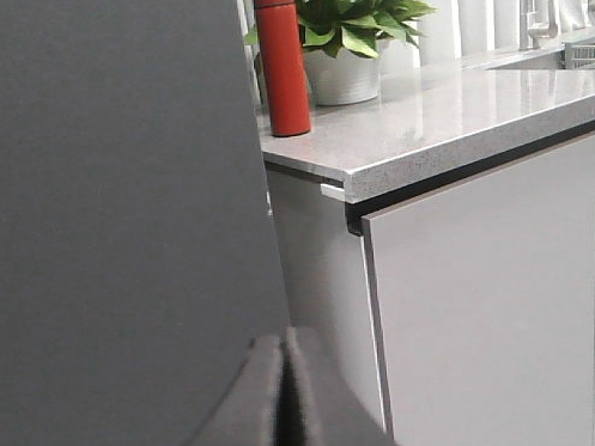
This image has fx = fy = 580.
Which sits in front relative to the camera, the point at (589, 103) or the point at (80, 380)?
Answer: point at (80, 380)
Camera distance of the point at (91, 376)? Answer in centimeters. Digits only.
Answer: 51.3
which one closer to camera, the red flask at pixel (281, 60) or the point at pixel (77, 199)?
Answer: point at pixel (77, 199)
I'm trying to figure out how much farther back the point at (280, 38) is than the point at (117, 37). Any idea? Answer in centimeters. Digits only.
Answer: 46.5
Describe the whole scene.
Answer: A speckled light grey counter extends to the right above plain pale panels, with a red cylindrical container and a green plant in a white pot on top. A large dark grey panel fills the left side, and part of a sink and a tap can be seen at the upper right. A blurry dark object, probably part of the gripper, pokes in at the bottom.
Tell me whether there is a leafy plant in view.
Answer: Yes, there is a green leafy plant in a white pot.
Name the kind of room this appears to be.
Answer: A kitchen
